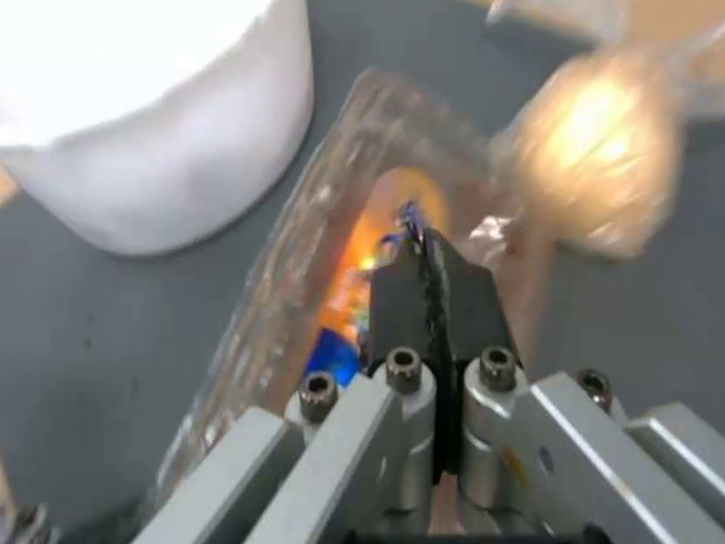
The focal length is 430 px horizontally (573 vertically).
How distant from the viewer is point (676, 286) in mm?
187

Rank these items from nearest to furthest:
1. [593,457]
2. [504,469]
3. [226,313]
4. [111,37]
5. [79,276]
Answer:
[593,457] < [504,469] < [226,313] < [79,276] < [111,37]

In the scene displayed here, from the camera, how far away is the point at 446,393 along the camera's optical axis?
0.098 m

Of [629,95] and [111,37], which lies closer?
[629,95]

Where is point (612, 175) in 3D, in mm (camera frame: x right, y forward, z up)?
(113, 185, 33)

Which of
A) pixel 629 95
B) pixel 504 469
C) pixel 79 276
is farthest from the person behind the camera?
pixel 79 276

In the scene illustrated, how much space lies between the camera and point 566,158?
0.192 meters

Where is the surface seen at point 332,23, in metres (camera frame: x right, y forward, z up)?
(-0.025, 0.358, 0.158)

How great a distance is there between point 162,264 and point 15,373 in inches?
3.64

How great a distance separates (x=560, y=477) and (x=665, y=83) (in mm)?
184

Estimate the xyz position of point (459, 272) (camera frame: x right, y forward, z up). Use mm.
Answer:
(27, 116, 0)

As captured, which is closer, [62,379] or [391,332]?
[391,332]

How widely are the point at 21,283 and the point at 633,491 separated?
360 mm

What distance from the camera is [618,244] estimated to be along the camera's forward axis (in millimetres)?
195

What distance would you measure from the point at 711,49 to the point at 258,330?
30.6 centimetres

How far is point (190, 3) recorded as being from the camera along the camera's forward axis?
1.188 feet

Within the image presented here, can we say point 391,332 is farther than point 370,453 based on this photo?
Yes

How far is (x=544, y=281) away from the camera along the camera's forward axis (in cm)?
20.4

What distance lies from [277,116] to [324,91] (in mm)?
67

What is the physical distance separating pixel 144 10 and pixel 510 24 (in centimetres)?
29.5

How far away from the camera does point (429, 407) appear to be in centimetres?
8.9

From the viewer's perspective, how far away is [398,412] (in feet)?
0.275

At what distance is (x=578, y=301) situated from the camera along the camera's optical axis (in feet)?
0.641
